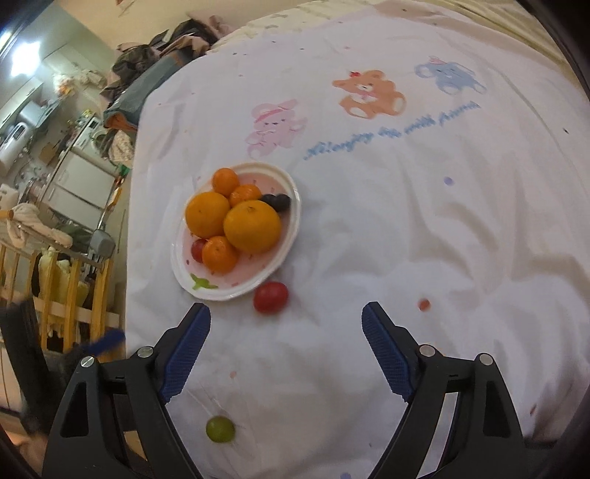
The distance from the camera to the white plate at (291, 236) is 23 cm.
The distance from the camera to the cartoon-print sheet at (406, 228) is 20 cm.
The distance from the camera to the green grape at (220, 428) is 17 cm.
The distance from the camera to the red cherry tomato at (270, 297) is 22 cm.
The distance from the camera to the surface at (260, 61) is 45 cm.
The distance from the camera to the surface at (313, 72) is 36 cm.
